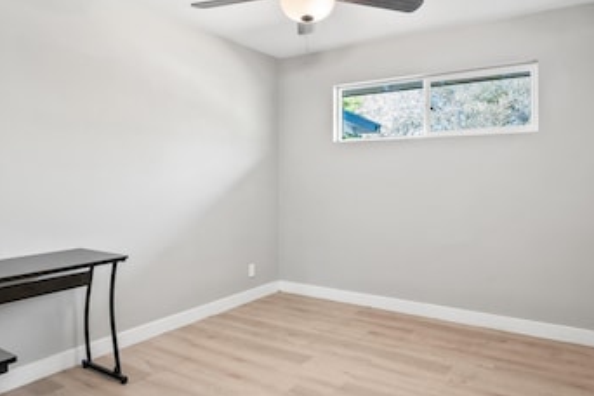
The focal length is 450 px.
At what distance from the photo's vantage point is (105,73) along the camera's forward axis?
3.17 metres

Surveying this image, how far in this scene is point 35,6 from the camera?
278cm

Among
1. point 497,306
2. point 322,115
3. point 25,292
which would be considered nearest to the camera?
point 25,292

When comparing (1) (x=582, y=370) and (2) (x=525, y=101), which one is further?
(2) (x=525, y=101)

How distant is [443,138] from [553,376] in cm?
195

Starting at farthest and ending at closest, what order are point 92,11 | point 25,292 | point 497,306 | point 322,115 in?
point 322,115 > point 497,306 > point 92,11 > point 25,292

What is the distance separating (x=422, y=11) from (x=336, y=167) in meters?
1.68

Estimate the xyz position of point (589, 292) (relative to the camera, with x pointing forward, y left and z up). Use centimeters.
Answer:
(322, -215, -68)

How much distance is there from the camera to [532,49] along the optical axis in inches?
133

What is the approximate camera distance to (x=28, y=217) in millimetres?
2826

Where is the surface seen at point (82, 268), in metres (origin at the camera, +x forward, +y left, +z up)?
(2.74, 1.26, -0.40)

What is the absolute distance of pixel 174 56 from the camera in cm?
364

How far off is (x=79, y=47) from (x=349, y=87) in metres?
2.41

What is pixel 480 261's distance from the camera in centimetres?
366

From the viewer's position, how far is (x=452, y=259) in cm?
379

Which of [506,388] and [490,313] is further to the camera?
[490,313]

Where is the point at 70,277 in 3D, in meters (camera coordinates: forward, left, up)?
(2.81, 1.36, -0.47)

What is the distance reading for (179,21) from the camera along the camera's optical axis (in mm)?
3657

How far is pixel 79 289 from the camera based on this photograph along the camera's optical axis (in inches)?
122

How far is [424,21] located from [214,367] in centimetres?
307

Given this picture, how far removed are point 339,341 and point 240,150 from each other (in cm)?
199

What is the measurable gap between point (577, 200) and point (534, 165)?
15.5 inches

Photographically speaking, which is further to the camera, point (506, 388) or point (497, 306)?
point (497, 306)
